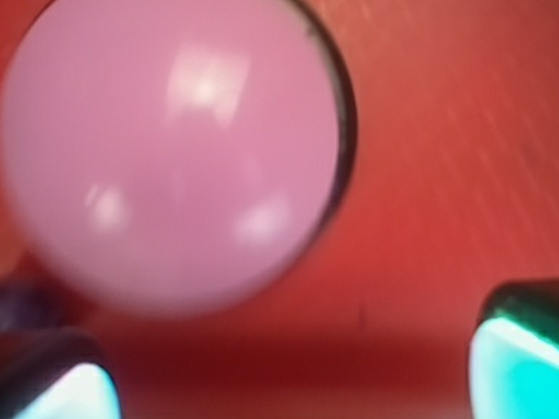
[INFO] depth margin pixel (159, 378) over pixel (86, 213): 42 mm
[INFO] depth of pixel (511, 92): 133 mm
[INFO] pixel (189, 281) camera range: 104 mm
